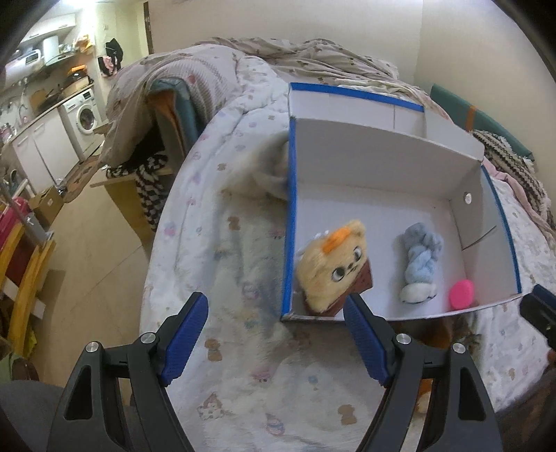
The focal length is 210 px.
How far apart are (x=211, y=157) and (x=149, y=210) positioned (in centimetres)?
36.8

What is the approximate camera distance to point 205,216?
33.9 cm

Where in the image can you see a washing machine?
[85, 116]

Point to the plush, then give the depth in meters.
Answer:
(334, 269), 0.190 meters

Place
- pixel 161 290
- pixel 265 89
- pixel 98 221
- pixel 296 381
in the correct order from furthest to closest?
pixel 98 221, pixel 265 89, pixel 161 290, pixel 296 381

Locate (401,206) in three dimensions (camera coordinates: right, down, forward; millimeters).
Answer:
(220, -54, 326)

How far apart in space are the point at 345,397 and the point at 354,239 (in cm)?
18.1

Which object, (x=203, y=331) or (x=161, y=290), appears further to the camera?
(x=161, y=290)

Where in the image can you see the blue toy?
(420, 259)

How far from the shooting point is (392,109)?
0.392m

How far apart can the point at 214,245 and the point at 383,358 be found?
27.9 cm

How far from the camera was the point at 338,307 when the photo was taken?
0.221 m

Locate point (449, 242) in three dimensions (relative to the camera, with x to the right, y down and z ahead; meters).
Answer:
(0.314, 0.010, 0.293)

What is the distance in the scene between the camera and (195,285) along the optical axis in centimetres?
25.9

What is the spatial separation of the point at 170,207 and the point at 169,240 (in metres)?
0.071

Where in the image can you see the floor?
(87,243)

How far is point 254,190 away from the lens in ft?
1.173

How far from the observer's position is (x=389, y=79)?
0.935m

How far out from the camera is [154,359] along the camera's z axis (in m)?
0.062

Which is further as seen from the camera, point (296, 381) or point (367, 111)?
point (367, 111)

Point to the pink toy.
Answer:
(460, 294)

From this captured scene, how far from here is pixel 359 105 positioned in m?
0.400
